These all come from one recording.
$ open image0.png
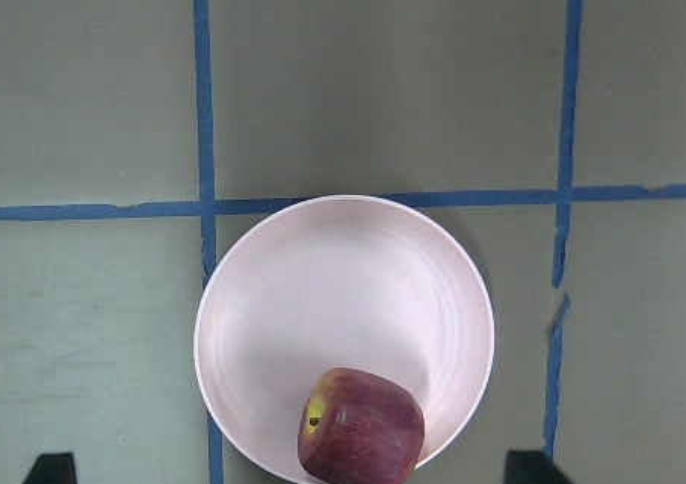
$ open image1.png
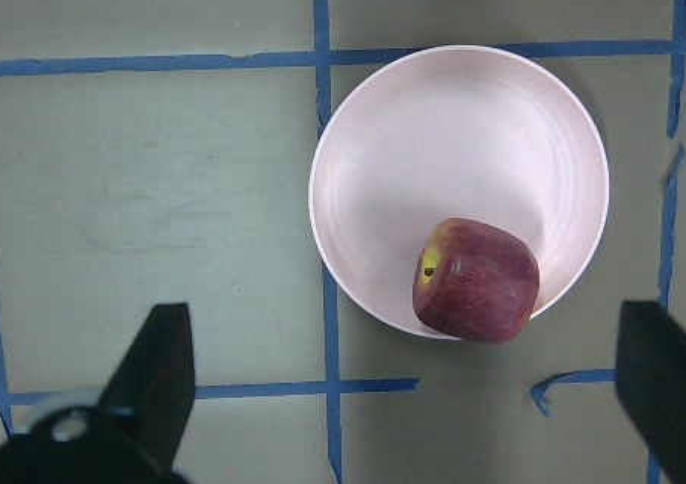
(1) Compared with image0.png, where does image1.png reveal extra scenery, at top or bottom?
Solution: bottom
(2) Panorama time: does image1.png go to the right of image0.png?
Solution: no
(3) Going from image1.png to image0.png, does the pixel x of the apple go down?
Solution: yes
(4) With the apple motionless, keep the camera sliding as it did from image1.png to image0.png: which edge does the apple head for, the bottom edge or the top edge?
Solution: the bottom edge
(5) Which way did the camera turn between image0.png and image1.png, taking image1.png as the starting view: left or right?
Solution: right
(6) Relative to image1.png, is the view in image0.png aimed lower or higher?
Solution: higher
